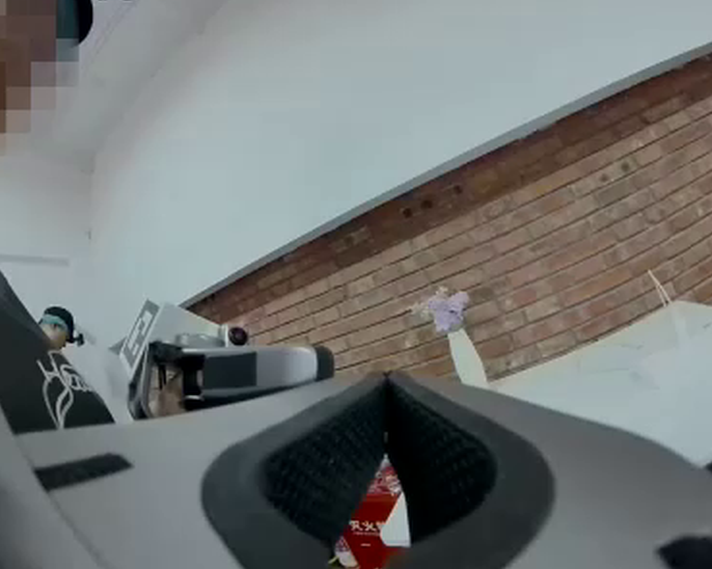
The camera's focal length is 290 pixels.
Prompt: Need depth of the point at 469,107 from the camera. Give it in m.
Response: Depth: 0.727 meters.

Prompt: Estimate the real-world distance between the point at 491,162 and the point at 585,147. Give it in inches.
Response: About 12.7 inches, straight-line.

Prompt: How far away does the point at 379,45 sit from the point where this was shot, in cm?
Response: Depth: 83.1 centimeters.

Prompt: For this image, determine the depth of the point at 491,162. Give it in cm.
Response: Close to 84.5 centimeters.

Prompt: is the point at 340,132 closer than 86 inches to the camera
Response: Yes.

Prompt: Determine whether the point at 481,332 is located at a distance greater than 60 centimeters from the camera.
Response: Yes.

